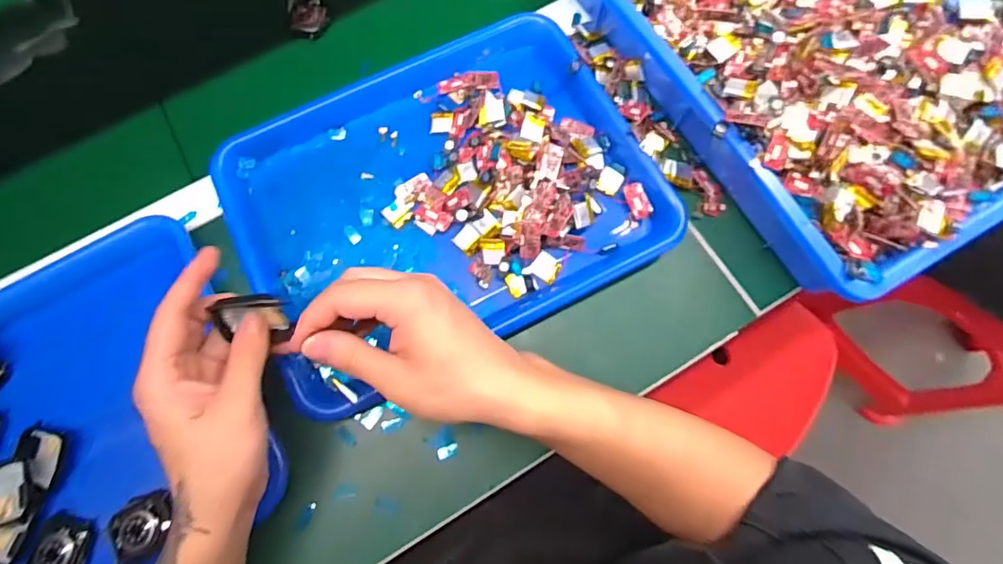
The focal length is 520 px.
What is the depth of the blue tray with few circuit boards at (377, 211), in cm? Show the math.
Edge pixels: (279, 367), (665, 176)
Actual span ≈ 36.1 cm
Apparent span = √((665 - 279)² + (367 - 176)²) = 431 px
Depth = focal length · actual span / apparent span = 520 · 36.1 / 431 = 43.6 cm
